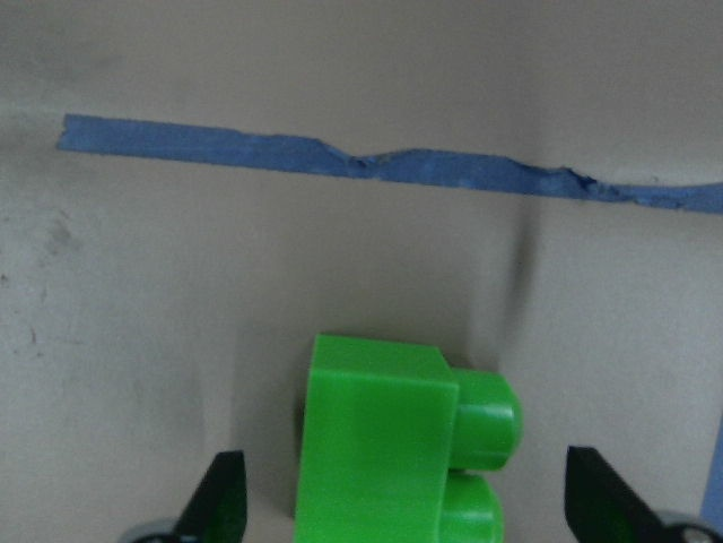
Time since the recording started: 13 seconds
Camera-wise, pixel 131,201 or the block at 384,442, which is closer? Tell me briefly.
Looks like the block at 384,442.
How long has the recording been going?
13 seconds
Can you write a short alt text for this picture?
A green toy-like block with round studs lies between dark gripper fingers on a pale surface marked with blue tape.
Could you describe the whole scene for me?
A bright green block with two rounded studs on its side sits on a pale, slightly smudged surface. A wrinkled strip of blue tape runs across the surface above it, with another bit of blue at the right edge. Two dark gripper fingers reach in from the bottom of the view.
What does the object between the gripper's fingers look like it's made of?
It looks like it's made of smooth, slightly shiny plastic.
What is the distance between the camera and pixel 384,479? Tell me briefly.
Close to 13 cm.
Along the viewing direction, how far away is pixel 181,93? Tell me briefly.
Depth: 15 cm.
